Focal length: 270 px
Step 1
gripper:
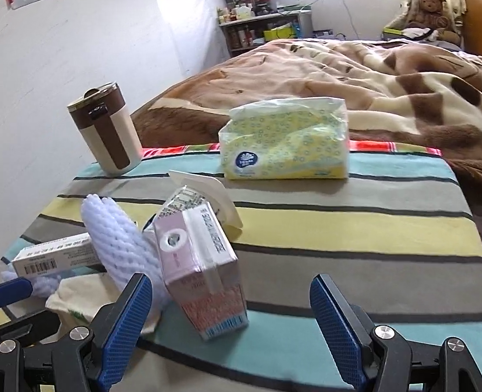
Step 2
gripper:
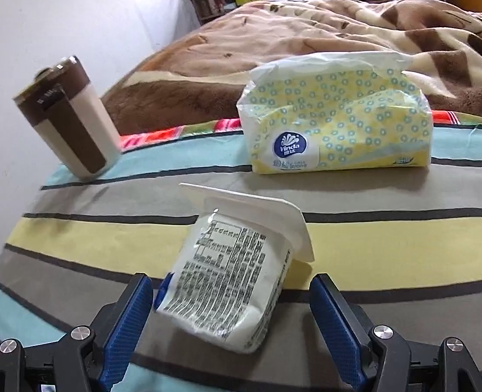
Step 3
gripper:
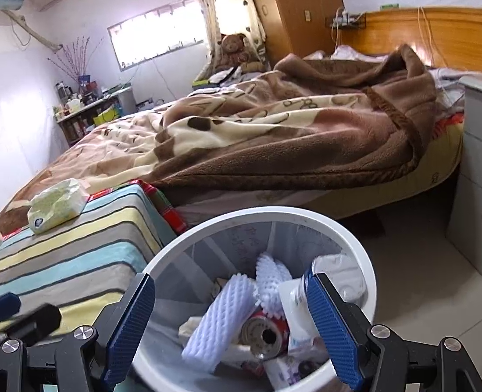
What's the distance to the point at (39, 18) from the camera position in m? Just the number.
1.734
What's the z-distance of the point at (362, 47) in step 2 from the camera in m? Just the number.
0.456
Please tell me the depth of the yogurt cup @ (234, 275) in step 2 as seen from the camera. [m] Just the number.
0.106
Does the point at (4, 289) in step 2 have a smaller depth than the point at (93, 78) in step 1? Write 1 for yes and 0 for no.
1
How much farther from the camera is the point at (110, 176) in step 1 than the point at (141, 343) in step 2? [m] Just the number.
0.262
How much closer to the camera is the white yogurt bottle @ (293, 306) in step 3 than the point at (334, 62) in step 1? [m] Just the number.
0.600
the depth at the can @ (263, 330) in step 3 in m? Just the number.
0.244
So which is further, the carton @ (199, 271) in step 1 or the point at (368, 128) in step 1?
point at (368, 128) in step 1
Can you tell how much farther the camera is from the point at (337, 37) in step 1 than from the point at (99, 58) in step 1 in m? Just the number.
0.904
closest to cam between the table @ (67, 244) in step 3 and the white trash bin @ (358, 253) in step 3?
white trash bin
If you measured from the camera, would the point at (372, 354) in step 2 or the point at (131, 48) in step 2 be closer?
point at (372, 354) in step 2
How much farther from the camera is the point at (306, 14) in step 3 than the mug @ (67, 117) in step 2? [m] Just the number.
1.444
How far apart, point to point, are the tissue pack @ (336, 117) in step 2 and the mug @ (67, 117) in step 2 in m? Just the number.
0.219
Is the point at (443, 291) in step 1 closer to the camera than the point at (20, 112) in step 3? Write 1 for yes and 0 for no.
1
